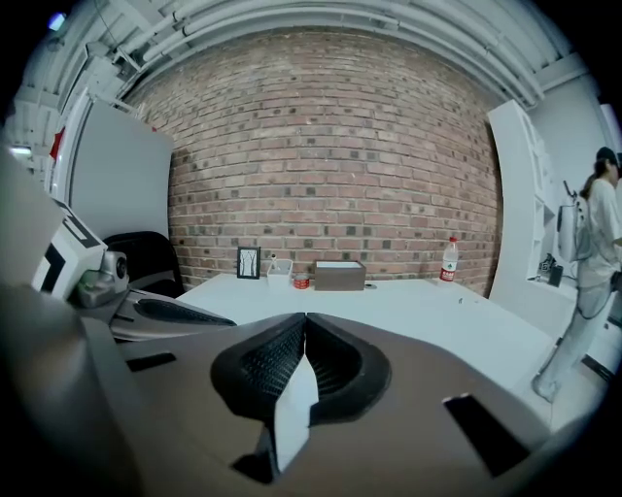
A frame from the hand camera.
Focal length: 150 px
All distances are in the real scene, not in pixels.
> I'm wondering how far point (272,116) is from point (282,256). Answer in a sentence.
I'd say 680 mm.
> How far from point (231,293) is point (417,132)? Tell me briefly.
approx 1134 mm
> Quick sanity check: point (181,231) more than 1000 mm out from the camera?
No.
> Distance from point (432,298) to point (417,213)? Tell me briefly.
Approximately 397 mm.
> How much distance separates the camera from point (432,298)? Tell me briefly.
Estimated at 441 mm.
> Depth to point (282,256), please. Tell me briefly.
668 mm or so.
